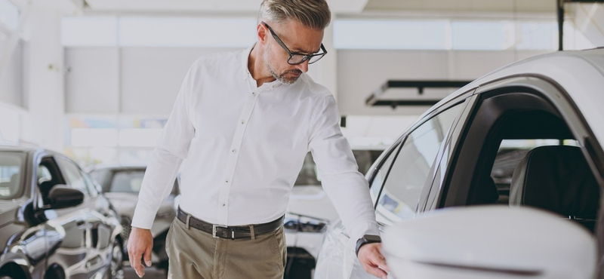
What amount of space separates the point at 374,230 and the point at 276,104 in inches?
29.1

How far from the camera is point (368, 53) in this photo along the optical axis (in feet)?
51.2

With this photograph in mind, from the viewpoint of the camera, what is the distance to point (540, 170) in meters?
2.06

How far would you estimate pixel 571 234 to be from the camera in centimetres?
63

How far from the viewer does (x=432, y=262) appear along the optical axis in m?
0.68

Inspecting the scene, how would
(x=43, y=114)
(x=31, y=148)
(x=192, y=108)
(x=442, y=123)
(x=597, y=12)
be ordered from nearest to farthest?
(x=442, y=123) → (x=192, y=108) → (x=597, y=12) → (x=31, y=148) → (x=43, y=114)

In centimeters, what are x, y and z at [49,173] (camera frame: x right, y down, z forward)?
(-167, 22, 457)

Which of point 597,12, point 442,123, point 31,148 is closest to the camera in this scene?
point 442,123

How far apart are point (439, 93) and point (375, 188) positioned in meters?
13.3

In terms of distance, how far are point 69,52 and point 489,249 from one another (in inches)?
618

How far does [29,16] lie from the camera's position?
14.8 m

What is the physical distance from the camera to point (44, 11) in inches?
580

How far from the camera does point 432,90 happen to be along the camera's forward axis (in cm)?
1546

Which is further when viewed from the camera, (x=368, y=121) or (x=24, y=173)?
(x=368, y=121)

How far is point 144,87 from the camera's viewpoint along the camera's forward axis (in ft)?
50.5

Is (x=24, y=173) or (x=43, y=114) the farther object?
(x=43, y=114)

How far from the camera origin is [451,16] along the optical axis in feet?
52.0

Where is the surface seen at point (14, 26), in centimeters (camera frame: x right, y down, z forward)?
(-584, -229, 1403)

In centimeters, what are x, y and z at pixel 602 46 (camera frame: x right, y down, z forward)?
(61, -19, 141)

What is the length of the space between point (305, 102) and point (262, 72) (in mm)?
198

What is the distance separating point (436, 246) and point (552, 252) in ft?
0.35

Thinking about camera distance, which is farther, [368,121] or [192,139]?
[368,121]

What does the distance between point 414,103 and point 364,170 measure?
467 cm
